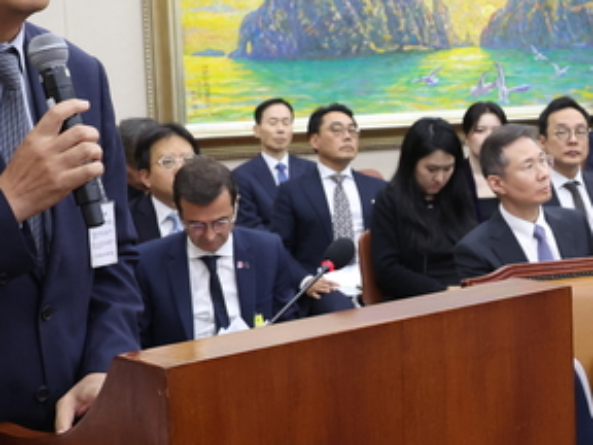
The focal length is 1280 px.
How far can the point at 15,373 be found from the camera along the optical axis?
1.41 meters

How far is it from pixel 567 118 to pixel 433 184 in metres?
0.74

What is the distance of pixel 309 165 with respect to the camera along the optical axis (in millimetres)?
5684

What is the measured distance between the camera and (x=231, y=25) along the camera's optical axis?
6.71m

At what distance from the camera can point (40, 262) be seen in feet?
4.77

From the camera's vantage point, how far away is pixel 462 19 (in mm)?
7102

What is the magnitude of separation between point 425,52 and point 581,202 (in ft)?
7.37

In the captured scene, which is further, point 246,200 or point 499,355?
point 246,200

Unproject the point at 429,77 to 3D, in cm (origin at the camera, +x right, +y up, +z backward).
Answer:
(74, 81, -707)

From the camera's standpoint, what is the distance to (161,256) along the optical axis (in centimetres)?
364

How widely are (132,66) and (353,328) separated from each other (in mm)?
5640

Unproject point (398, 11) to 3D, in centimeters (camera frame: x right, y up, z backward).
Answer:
(56, 115, -700)

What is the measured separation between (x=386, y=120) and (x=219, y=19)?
1043 millimetres

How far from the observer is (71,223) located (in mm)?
1487

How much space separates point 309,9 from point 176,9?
72cm

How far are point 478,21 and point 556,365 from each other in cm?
604

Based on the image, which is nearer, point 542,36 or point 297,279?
point 297,279

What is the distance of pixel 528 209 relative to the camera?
12.5 ft

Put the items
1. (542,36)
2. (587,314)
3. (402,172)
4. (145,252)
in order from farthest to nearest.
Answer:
(542,36) > (402,172) > (145,252) > (587,314)

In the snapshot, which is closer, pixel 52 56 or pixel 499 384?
pixel 499 384

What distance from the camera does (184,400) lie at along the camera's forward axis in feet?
3.42

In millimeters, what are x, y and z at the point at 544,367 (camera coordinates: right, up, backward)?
(249, -146, -1268)

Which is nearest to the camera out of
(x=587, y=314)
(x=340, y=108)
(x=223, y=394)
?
(x=223, y=394)
